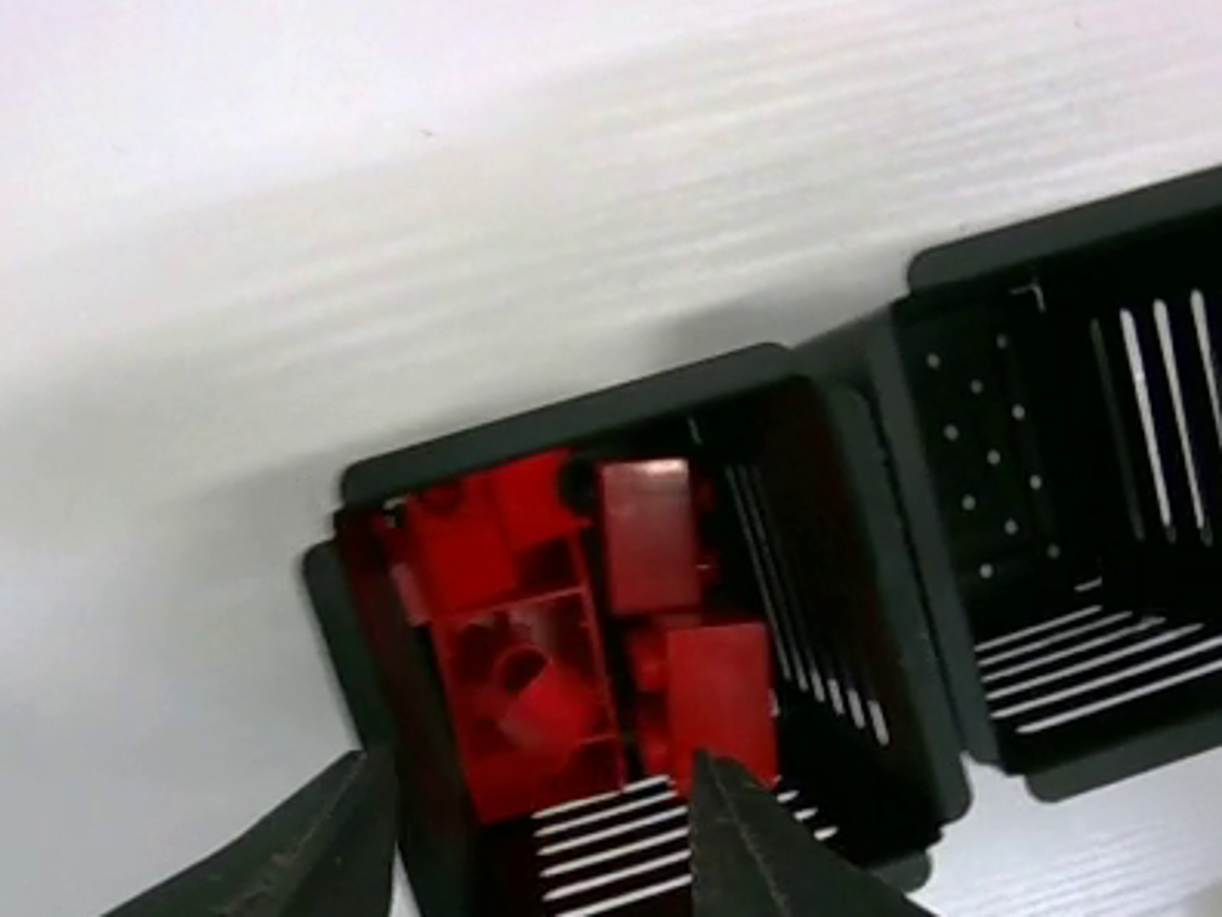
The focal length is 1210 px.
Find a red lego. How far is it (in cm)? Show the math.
Pixel: (652, 551)
Edges: (605, 540), (694, 532)
Size in pixels = √((694 - 605)² + (540 - 532)²) = 89 px
Physical size ≈ 1.8 cm
Distance = focal length × physical size / size in pixels = 1210 × 1.8 / 89 = 24.5 cm
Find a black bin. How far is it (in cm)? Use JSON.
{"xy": [1152, 396], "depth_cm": 25.0}
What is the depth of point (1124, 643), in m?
0.24
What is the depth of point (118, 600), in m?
0.27
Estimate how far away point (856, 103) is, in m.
0.28
